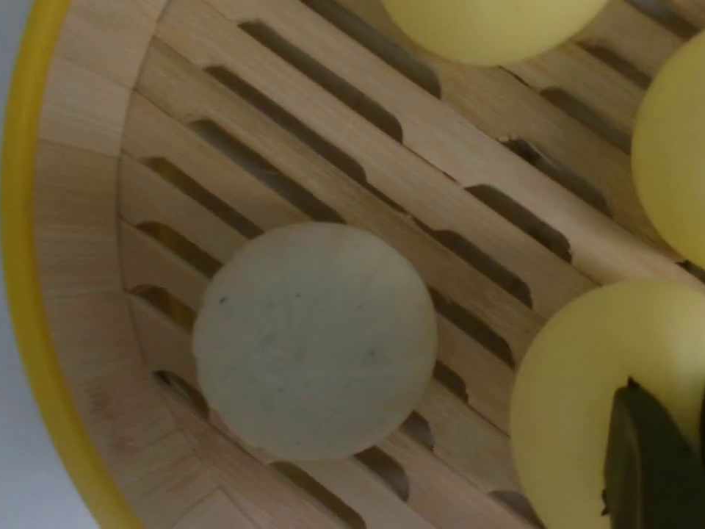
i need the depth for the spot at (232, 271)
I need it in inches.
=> roughly 5.8 inches
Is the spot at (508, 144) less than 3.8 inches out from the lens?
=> no
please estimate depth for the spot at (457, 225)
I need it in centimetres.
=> roughly 16.0 centimetres
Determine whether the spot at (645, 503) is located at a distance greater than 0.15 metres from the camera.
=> no
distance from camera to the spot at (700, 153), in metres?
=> roughly 0.126 metres
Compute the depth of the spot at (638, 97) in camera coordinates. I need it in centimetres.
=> roughly 15.2 centimetres
